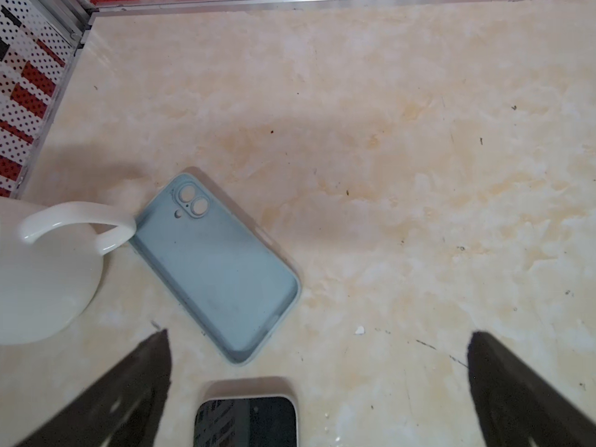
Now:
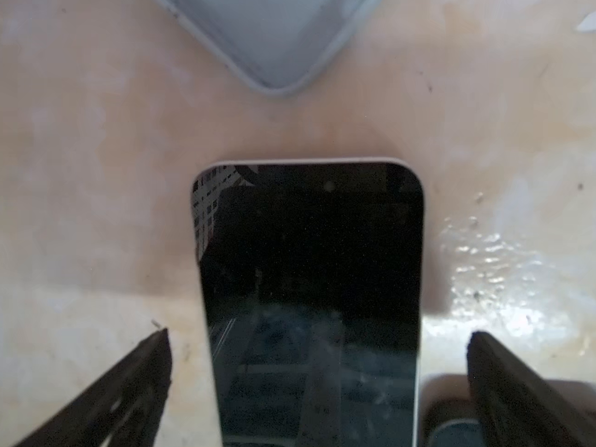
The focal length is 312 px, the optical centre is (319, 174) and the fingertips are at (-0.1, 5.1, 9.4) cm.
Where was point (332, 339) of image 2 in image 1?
out of view
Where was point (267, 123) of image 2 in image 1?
[233, 378]
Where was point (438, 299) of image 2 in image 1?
out of view
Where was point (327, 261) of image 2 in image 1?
out of view
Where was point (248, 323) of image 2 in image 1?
out of view
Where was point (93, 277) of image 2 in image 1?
out of view
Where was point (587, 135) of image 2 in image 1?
[368, 380]
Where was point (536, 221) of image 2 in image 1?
[356, 428]
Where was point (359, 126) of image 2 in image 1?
[273, 379]
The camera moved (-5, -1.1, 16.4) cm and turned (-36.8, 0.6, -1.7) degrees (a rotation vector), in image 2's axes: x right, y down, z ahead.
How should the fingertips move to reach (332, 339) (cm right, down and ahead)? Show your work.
Match in image 1: out of view, so can't triangulate
Depth ~ 11.1 cm
Right of the camera ~ 0.5 cm
Down from the camera ~ 5.5 cm
From the fingertips = (right, down, depth) - fingertips = (0.5, 5.5, 11.1) - (-0.1, 5.1, 9.4) = (0.6, 0.4, 1.7) cm
Between the fingers? maybe
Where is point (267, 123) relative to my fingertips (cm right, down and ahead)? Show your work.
Match in image 1: (233, 378)
Lens distortion: small, but non-square pixels can throw off triangulation
Depth ~ 9.9 cm
Right of the camera = (x - centre x) * depth / focal length = (267 - 319) * 9.9 / 312 = -1.7 cm
Down from the camera = (y - centre y) * depth / focal length = (123 - 174) * 9.9 / 312 = -1.6 cm
From the fingertips = (right, down, depth) - fingertips = (-1.7, -1.6, 9.9) - (-0.1, 5.1, 9.4) = (-1.6, -6.7, 0.5) cm
Between the fingers? no
